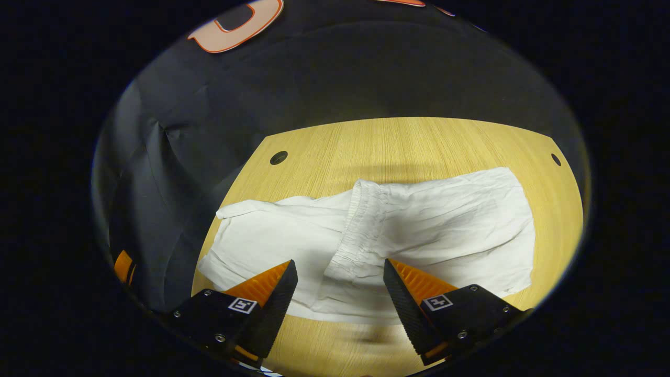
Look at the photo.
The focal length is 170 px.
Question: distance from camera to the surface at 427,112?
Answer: 353 mm

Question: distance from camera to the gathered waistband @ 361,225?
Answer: 193 mm

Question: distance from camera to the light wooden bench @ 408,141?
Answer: 338 mm

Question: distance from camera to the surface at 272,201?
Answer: 350 mm

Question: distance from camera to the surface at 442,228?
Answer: 170 mm

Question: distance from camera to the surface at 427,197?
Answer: 220 mm

